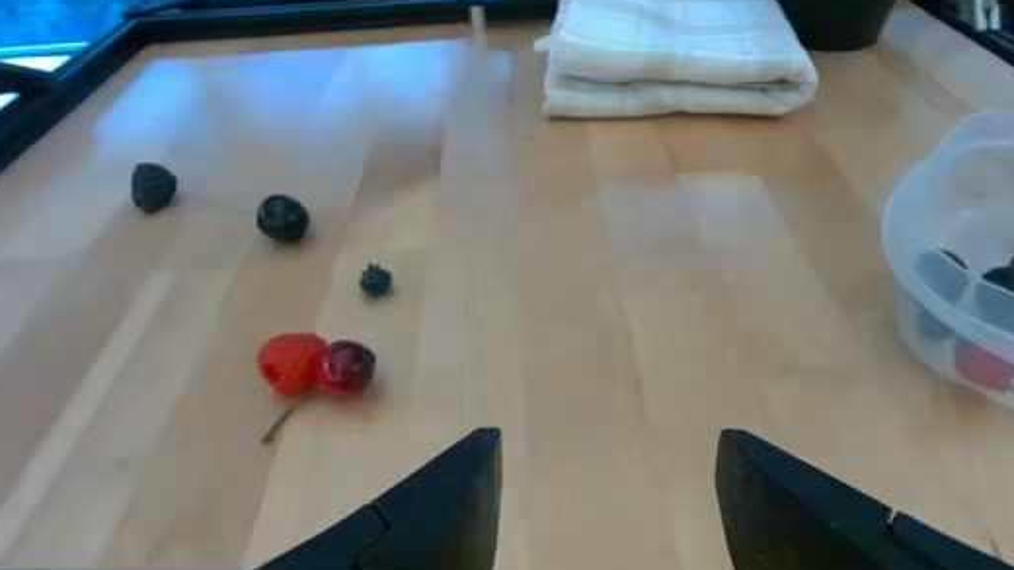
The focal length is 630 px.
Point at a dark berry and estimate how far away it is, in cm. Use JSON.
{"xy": [283, 219], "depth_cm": 32.0}
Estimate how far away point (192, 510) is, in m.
0.215
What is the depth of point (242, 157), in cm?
40.2
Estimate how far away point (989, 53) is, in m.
0.482
